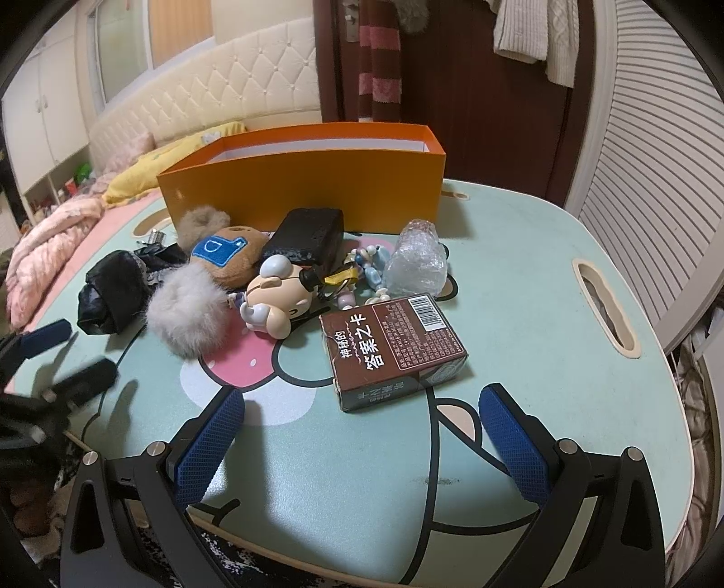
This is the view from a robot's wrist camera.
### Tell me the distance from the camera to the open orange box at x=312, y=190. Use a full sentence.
Along the camera's viewing axis, the open orange box at x=312, y=190 is 177 mm out.

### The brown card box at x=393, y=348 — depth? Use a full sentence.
As far as I can tell, the brown card box at x=393, y=348 is 108 mm from the camera.

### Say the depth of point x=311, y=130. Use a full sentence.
The distance from the camera to point x=311, y=130 is 243 mm.

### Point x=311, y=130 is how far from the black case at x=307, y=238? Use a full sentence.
Point x=311, y=130 lies at a distance from the black case at x=307, y=238 of about 172 mm.

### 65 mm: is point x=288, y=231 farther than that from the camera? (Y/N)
Y

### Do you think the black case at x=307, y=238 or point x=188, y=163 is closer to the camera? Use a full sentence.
Comparing the black case at x=307, y=238 and point x=188, y=163, the smaller distance from the camera belongs to the black case at x=307, y=238.

